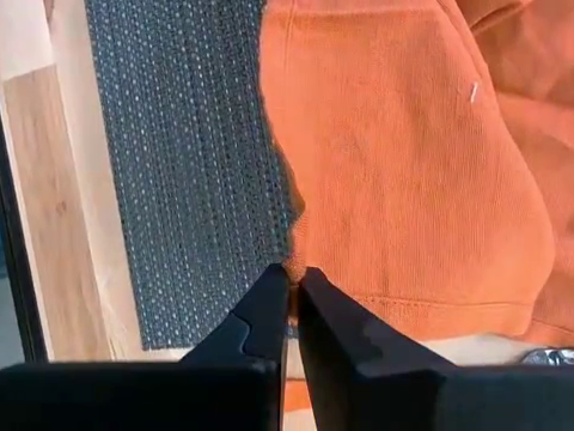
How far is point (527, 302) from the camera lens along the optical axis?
7.78 inches

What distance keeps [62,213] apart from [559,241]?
28.5 centimetres

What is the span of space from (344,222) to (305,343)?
0.111 m

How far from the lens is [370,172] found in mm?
195

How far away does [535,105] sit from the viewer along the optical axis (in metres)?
0.197

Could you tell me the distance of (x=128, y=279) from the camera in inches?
9.50

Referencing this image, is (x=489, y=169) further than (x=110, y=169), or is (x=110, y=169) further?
(x=110, y=169)

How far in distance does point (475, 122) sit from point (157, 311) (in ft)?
0.673

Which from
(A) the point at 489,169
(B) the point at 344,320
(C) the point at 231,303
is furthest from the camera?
(C) the point at 231,303

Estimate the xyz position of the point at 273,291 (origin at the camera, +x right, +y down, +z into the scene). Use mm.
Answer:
(-3, 17, 85)

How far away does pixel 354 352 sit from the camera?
6.2 cm

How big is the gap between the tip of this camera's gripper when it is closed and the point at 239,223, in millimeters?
121

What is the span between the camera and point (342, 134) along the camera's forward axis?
0.642 ft

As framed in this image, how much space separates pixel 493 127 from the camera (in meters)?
0.189

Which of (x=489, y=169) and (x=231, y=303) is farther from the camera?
(x=231, y=303)

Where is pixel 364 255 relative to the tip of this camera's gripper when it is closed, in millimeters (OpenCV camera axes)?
(36, 1, 84)

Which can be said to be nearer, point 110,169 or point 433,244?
point 433,244

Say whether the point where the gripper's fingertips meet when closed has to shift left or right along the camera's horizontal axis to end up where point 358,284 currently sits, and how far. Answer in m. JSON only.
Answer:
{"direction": "right", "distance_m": 0.033}

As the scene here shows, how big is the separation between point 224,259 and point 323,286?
0.147 meters

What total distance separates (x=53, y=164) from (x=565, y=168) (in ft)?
0.961

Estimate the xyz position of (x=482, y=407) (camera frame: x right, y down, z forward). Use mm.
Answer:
(18, 18, 37)

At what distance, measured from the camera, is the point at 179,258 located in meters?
0.234

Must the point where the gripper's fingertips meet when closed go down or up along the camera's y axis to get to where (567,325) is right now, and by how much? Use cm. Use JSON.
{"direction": "down", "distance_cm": 3.5}

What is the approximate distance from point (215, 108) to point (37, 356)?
212mm

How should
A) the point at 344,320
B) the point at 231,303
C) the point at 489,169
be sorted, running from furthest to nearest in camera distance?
1. the point at 231,303
2. the point at 489,169
3. the point at 344,320

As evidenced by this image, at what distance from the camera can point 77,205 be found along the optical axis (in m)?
0.245

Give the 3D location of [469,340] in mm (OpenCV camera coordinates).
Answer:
(94, 65, 209)
